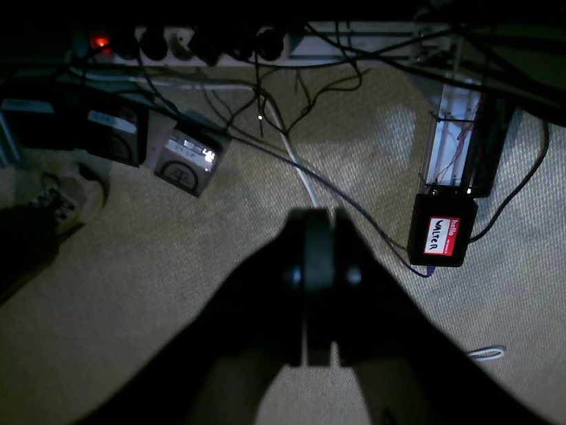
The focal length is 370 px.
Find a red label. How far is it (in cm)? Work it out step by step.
Position in the image: (444, 234)
Endpoints: (438, 254), (445, 217)
Apparent size = sqrt((445 - 438)**2 + (254 - 217)**2) = 38 px
Physical size ~ 6.8 cm
Distance from the camera = focal length * physical size / apparent size = 370 * 6.8 / 38 = 66.2 cm
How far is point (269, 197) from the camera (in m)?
0.73
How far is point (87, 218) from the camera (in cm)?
78.0
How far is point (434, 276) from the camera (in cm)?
80.6
